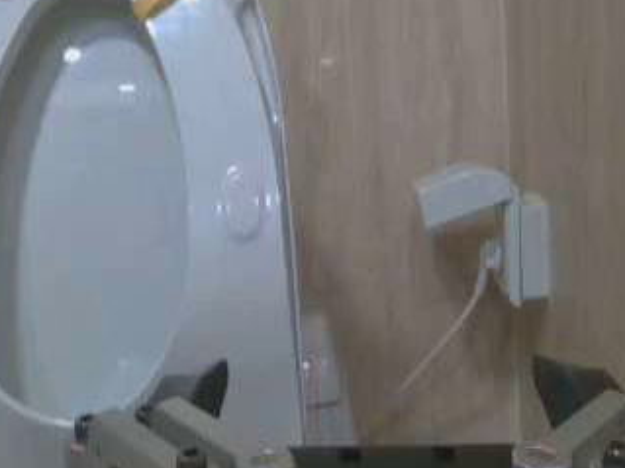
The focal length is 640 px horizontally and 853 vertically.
Quick one: depth of the surface at <216, 171>?
(A) 58 millimetres (B) 122 millimetres (C) 541 millimetres (D) 257 millimetres
C
Depth reading at the surface at <218, 335>?
(A) 242 millimetres (B) 523 millimetres (C) 1131 millimetres (D) 112 millimetres
B
Could you estimate how far the surface at <339, 310> is from the camera?
(A) 292 millimetres (B) 1415 millimetres (C) 494 millimetres (D) 836 millimetres
D
